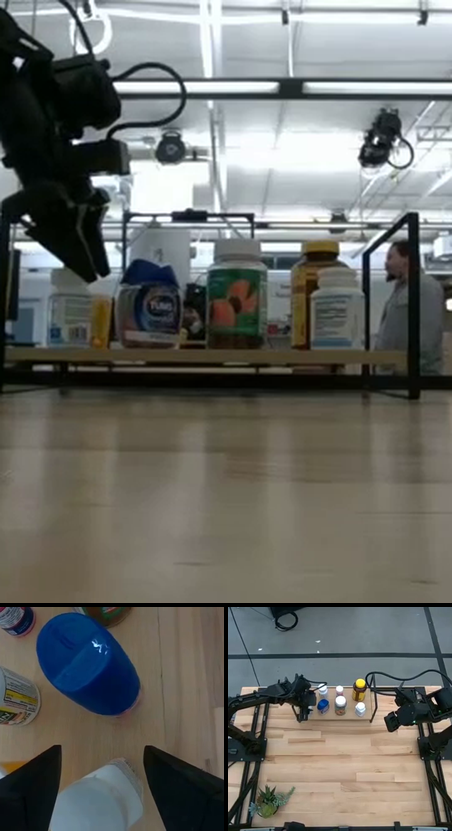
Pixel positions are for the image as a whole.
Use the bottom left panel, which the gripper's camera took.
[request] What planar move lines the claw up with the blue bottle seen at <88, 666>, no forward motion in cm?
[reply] Left: 1.0 centimetres, up: 4.7 centimetres
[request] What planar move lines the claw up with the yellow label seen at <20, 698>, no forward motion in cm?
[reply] Left: 6.9 centimetres, up: 1.4 centimetres
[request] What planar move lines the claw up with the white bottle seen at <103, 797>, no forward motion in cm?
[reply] Left: 0.3 centimetres, down: 1.4 centimetres
